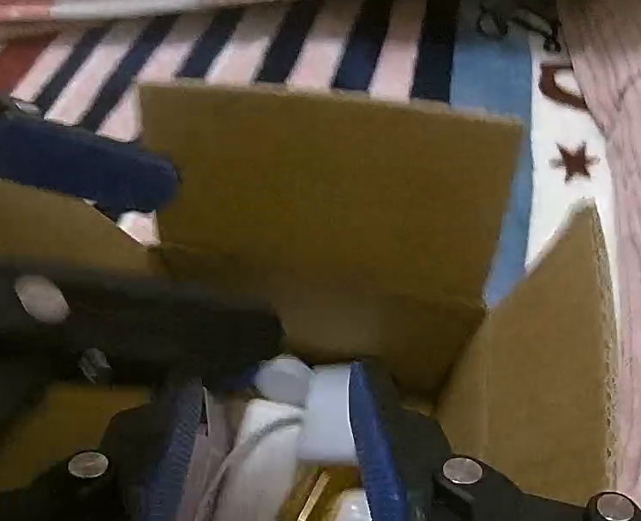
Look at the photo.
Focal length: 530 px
- Say whether the spot at [138, 28] sits closer to the lens than the spot at [628, 355] does.
- no
- Say whether the spot at [488, 392] sits closer to the lens than the spot at [398, 472] does.
- no
- Say whether the spot at [404, 426] sits closer to the lens than the spot at [332, 176] does.
- yes
